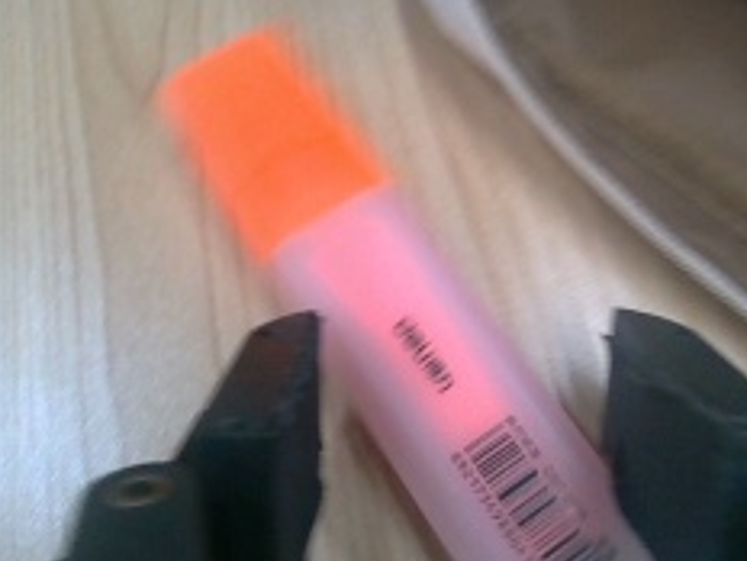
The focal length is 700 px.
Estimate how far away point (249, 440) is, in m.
0.068
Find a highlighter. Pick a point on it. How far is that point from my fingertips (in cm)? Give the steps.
Where the fingertips would meet: at (459, 365), depth ≈ 11.2 cm
Highlighter: at (497, 465), depth ≈ 9.4 cm
Ahead = object depth − fingertip depth = 9.4 − 11.2 = -1.8 cm
Right of the fingertips ≈ 0.4 cm
Down from the fingertips ≈ 1.2 cm
Total distance = √(ahead² + right² + down²) = √((-1.8)² + 0.4² + 1.2²) = 2.2 cm
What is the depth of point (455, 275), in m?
0.110
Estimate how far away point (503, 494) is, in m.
0.093
